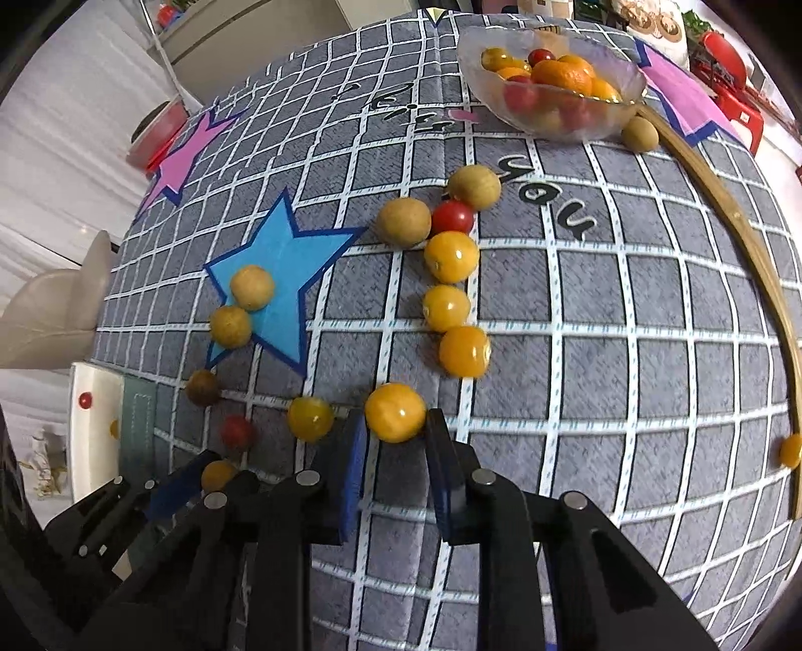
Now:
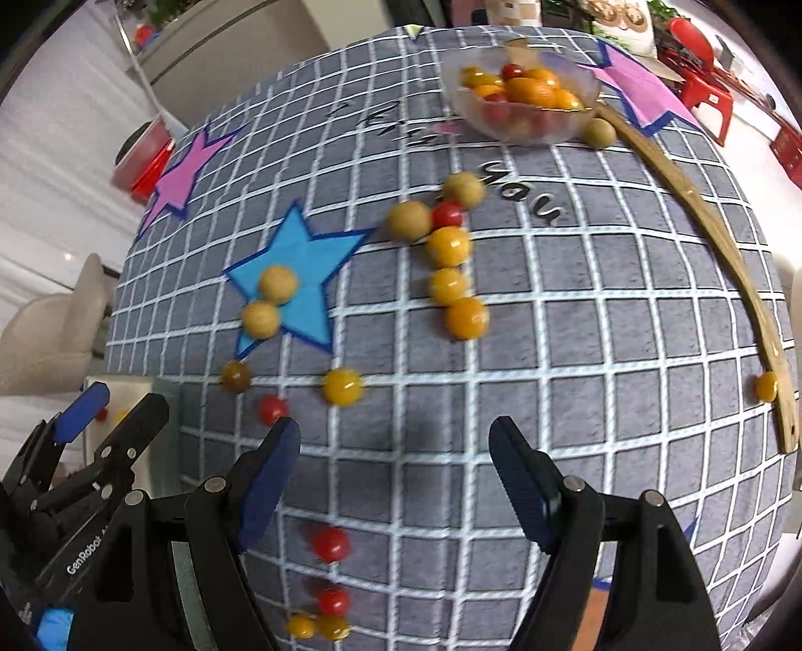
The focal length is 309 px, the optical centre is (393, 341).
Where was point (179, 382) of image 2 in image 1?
[154, 381]
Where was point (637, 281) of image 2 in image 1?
[676, 318]
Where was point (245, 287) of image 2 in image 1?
[222, 285]
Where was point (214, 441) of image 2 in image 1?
[182, 451]
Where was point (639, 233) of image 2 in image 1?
[683, 259]
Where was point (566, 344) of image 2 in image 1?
[584, 393]
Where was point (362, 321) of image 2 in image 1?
[340, 340]
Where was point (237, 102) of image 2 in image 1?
[246, 83]
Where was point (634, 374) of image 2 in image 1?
[659, 435]
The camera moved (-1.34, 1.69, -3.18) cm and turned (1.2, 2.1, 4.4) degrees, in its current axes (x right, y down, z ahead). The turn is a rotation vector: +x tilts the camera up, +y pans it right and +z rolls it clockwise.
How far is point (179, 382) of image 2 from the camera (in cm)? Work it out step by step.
In image 1: (154, 381)
Lens distortion: too large to triangulate
Estimated depth ≈ 21.9 cm
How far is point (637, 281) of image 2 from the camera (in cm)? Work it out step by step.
In image 1: (676, 318)
Lens distortion: too large to triangulate
Estimated depth ≈ 14.0 cm
